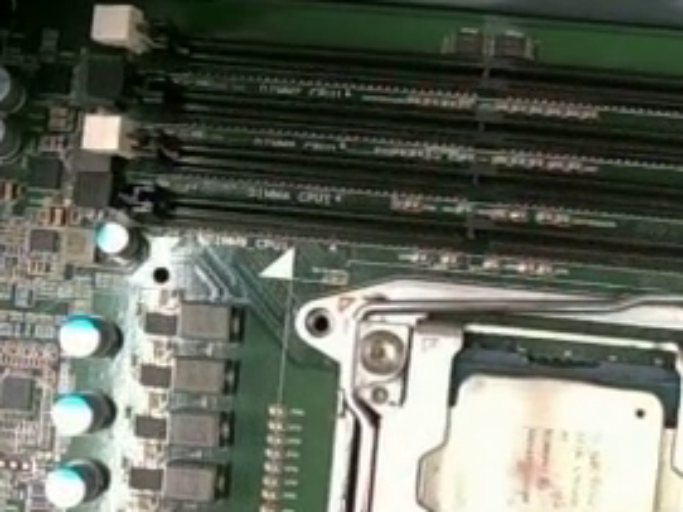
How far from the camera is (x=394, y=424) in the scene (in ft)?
0.609

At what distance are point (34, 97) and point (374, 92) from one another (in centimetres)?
6.8

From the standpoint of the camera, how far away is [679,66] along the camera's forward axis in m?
0.195

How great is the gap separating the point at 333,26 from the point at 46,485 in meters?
0.104

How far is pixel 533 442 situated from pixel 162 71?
97 mm

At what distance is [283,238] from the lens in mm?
197

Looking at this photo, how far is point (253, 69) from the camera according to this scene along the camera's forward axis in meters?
0.198

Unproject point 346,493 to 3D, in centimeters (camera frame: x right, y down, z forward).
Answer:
(0.1, 4.5, 18.7)

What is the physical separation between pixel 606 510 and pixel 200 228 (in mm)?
94

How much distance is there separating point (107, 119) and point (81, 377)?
0.167ft

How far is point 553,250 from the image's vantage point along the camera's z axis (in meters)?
0.190

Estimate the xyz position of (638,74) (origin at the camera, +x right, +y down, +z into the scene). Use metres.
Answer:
(0.056, -0.034, 0.193)

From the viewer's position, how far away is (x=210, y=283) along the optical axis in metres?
0.197

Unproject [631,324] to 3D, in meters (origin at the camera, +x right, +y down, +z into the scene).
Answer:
(0.055, 0.013, 0.190)

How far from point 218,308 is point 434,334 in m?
0.041

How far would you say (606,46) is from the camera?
19.6 centimetres

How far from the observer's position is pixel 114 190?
0.182m

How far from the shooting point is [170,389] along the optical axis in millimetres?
194
